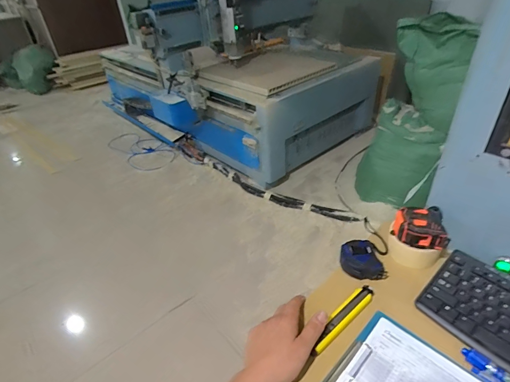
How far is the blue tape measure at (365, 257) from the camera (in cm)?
56.8
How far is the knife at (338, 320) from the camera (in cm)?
50.0
